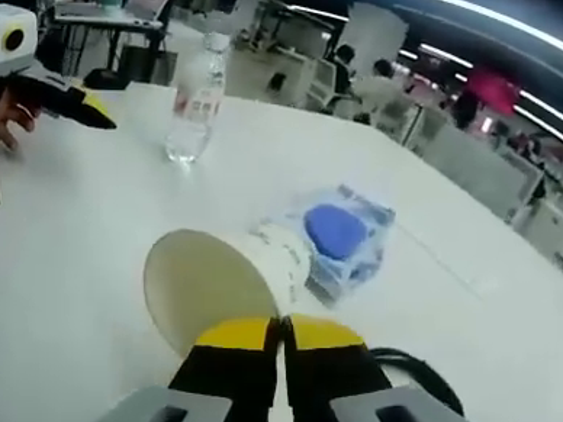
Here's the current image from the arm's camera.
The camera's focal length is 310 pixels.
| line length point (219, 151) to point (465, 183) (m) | 1.060 |
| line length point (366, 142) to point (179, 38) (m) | 1.554 |
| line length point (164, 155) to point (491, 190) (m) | 1.190 |
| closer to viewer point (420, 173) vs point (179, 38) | point (420, 173) |
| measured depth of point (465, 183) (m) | 1.105 |
